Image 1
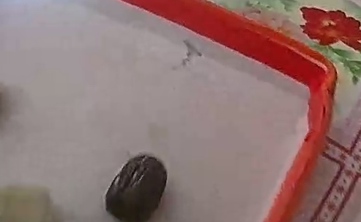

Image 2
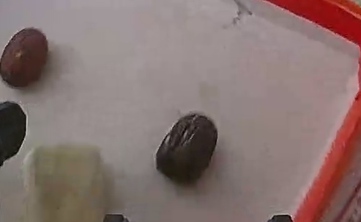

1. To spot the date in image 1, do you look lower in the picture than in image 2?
yes
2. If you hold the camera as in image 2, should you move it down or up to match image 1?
up
